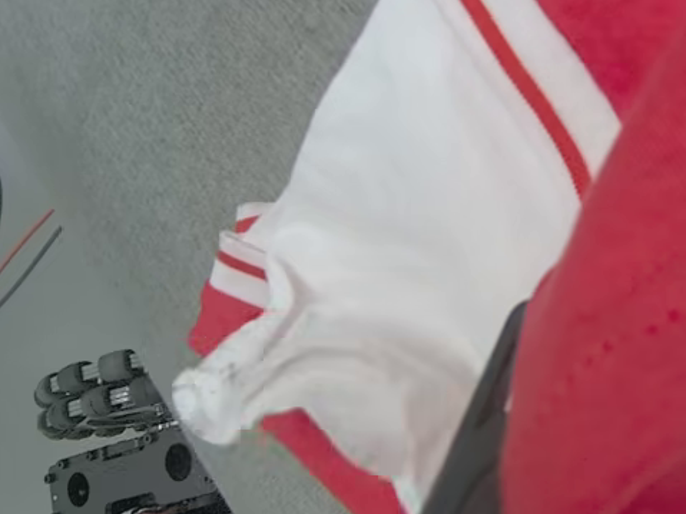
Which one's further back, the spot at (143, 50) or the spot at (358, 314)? the spot at (143, 50)
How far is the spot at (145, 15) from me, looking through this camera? 24.6 cm
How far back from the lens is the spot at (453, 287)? 15.1 cm
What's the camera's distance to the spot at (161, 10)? 24.0 cm
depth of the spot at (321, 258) 17.3 cm
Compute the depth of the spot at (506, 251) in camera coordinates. 14.0 cm
